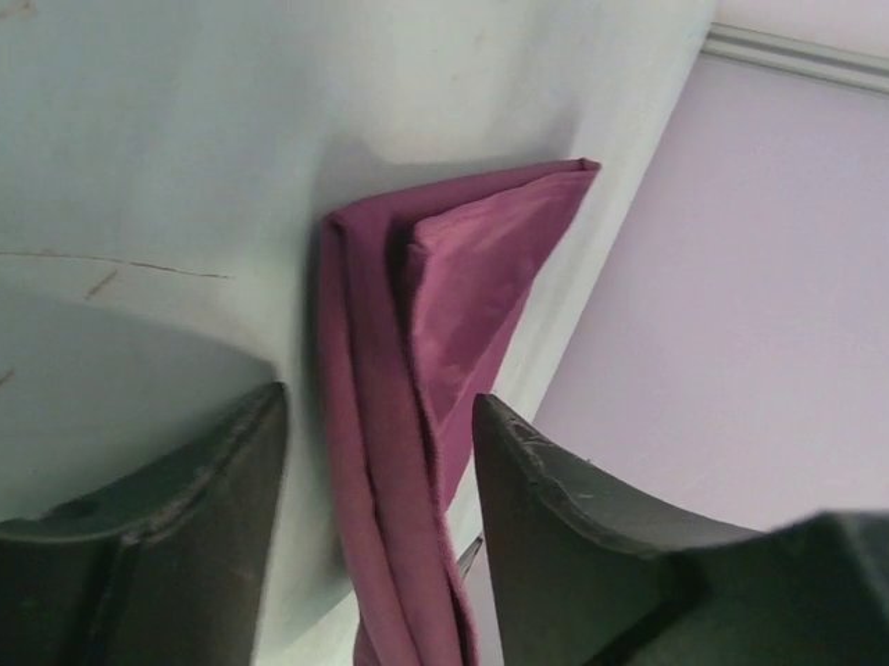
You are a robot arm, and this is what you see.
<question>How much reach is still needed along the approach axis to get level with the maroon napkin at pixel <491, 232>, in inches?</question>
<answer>around 3.3 inches</answer>
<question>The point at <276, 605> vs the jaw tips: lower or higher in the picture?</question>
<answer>lower</answer>
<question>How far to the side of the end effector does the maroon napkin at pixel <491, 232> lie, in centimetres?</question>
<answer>4.0 centimetres right</answer>
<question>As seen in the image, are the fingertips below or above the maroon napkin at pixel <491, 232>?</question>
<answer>below</answer>
